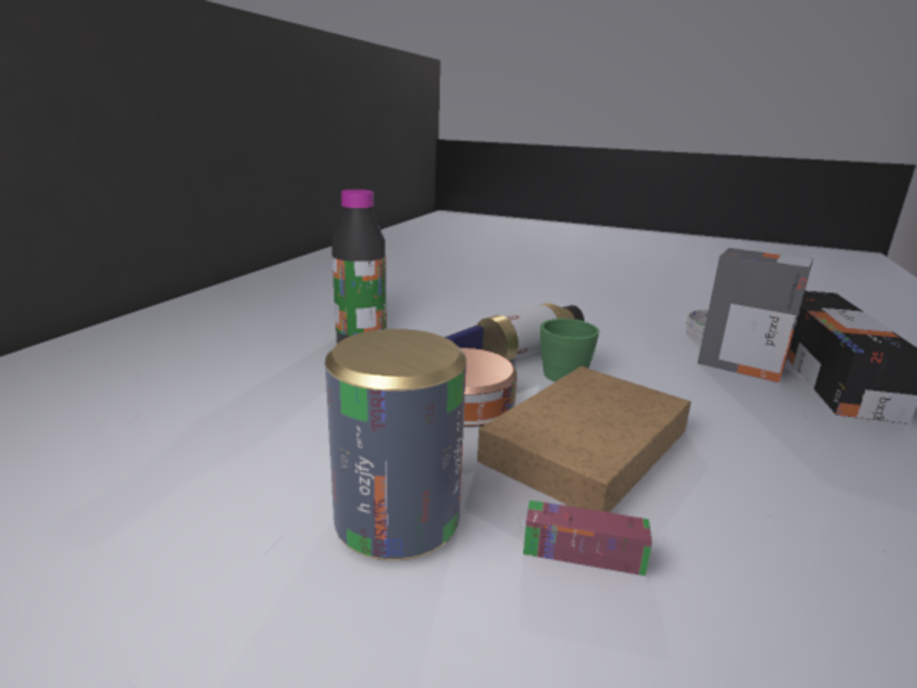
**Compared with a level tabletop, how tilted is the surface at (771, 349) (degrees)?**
approx. 90 degrees

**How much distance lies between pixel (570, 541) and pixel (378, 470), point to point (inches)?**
approx. 4.4in

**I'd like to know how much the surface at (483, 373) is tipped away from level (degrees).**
approx. 0 degrees

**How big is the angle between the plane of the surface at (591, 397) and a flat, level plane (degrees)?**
approx. 0 degrees

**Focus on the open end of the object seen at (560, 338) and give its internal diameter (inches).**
approx. 1.9in

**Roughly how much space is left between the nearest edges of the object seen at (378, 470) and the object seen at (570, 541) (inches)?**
approx. 1.5in

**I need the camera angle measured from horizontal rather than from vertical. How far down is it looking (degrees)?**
approx. 22 degrees

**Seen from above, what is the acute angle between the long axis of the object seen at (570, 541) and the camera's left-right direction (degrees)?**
approx. 12 degrees

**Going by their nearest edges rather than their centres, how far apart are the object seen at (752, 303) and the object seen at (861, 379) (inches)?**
approx. 0.4in

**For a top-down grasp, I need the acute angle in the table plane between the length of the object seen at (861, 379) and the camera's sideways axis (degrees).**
approx. 79 degrees

